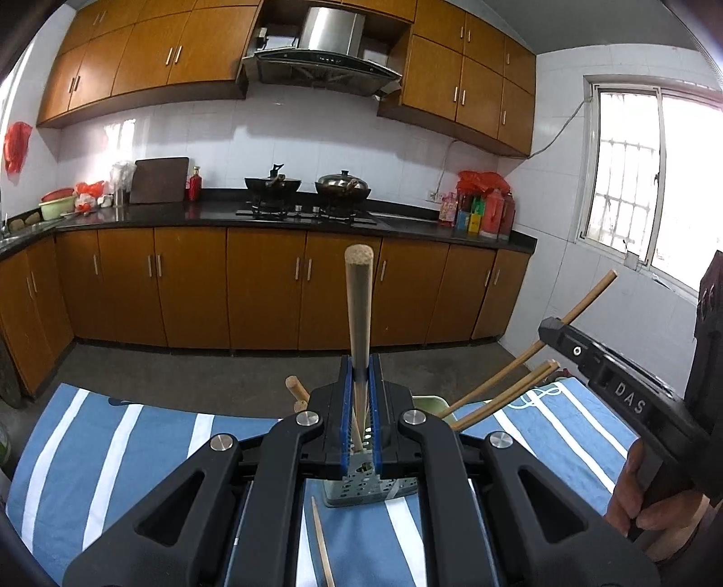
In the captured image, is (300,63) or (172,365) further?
(172,365)

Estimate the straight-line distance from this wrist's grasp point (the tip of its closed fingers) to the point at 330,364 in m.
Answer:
1.467

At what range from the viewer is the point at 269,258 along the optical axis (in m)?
1.256

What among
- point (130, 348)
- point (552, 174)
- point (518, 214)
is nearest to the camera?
point (130, 348)

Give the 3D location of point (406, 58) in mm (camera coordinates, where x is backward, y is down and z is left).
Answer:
(-1186, -1371, -264)

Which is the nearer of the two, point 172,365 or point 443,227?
point 172,365

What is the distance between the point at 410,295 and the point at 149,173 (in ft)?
5.980

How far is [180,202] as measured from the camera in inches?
55.70

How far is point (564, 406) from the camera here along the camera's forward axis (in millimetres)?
486

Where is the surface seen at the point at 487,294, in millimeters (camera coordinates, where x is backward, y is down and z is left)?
(-1745, 7, -854)

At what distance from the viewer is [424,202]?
1.961 metres

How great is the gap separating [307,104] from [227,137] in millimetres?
554

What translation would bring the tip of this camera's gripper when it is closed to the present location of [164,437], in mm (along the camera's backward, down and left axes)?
(-159, 174, 283)

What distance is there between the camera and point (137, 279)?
3.498ft

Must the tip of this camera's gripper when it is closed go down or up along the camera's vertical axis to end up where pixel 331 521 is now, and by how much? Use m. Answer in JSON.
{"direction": "down", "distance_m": 0.237}

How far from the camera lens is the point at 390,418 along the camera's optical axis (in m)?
0.077

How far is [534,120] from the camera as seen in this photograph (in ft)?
5.020

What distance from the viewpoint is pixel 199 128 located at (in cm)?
131.6

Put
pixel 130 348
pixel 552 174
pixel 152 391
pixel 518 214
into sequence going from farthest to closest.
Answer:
pixel 518 214 → pixel 552 174 → pixel 130 348 → pixel 152 391

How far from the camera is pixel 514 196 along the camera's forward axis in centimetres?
187.3

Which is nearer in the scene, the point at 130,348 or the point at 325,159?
the point at 130,348

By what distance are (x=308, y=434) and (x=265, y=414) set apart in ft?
3.995

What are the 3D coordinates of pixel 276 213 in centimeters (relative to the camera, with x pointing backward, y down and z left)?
(-130.8, -39.9, 42.0)

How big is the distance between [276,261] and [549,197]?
71.48 inches

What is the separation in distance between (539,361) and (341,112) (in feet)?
7.144

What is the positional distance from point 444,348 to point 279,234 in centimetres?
131.9

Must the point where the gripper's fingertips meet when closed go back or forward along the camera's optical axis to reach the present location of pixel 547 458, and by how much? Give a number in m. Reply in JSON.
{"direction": "forward", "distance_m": 0.218}
